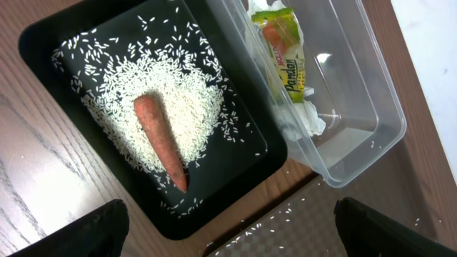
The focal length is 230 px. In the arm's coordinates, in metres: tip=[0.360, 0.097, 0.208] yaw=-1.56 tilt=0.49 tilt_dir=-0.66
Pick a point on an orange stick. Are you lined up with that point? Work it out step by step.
Orange stick: pixel (161, 139)
Where the gripper would land: (176, 142)
Error right in the picture ≈ -0.020 m
Error up in the picture ≈ 0.007 m
Picture right, in the arm's axes = (cos(yaw), sin(yaw)) = (cos(-1.56), sin(-1.56)) = (0.011, -1.000)
Picture up, in the arm's axes = (-sin(yaw), cos(yaw)) = (1.000, 0.011)
Move = error right × picture right + error up × picture up = -0.020 × (0.011, -1.000) + 0.007 × (1.000, 0.011) = (0.007, 0.020) m
New position = tip + move = (0.360, 0.097) + (0.007, 0.020) = (0.367, 0.117) m
Distance to move = √(0.007² + 0.020²) = 0.021 m
Lined up (within 0.02 m)? 0.021 ≥ 0.02, so no
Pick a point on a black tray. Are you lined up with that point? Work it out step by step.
Black tray: pixel (43, 43)
Where the gripper would land: (176, 142)
Error right in the picture ≈ -0.136 m
Error up in the picture ≈ 0.109 m
Picture right, in the arm's axes = (cos(yaw), sin(yaw)) = (cos(-1.56), sin(-1.56)) = (0.011, -1.000)
Picture up, in the arm's axes = (-sin(yaw), cos(yaw)) = (1.000, 0.011)
Move = error right × picture right + error up × picture up = -0.136 × (0.011, -1.000) + 0.109 × (1.000, 0.011) = (0.108, 0.137) m
New position = tip + move = (0.360, 0.097) + (0.108, 0.137) = (0.468, 0.234) m
Distance to move = √(0.108² + 0.137²) = 0.174 m
Lined up (within 0.02 m)? 0.174 ≥ 0.02, so no
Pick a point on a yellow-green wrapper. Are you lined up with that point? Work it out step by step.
Yellow-green wrapper: pixel (290, 58)
Where the gripper would land: (176, 142)
Error right in the picture ≈ 0.135 m
Error up in the picture ≈ 0.107 m
Picture right, in the arm's axes = (cos(yaw), sin(yaw)) = (cos(-1.56), sin(-1.56)) = (0.011, -1.000)
Picture up, in the arm's axes = (-sin(yaw), cos(yaw)) = (1.000, 0.011)
Move = error right × picture right + error up × picture up = 0.135 × (0.011, -1.000) + 0.107 × (1.000, 0.011) = (0.108, -0.134) m
New position = tip + move = (0.360, 0.097) + (0.108, -0.134) = (0.468, -0.037) m
Distance to move = √(0.108² + (-0.134)²) = 0.172 m
Lined up (within 0.02 m)? 0.172 ≥ 0.02, so no
